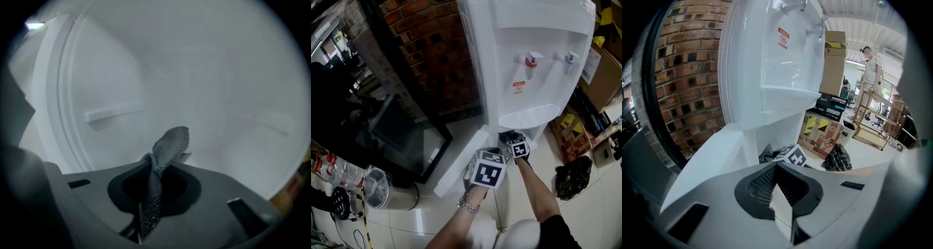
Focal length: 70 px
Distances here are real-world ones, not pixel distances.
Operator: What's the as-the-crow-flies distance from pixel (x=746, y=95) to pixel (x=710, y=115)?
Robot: 388 mm
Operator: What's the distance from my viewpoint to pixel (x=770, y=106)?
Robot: 100 mm
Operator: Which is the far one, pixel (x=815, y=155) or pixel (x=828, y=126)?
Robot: pixel (x=815, y=155)
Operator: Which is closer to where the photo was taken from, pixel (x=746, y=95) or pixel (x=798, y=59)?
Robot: pixel (x=746, y=95)
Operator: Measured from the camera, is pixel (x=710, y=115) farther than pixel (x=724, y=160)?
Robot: yes
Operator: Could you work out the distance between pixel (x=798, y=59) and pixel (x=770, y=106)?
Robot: 157 mm
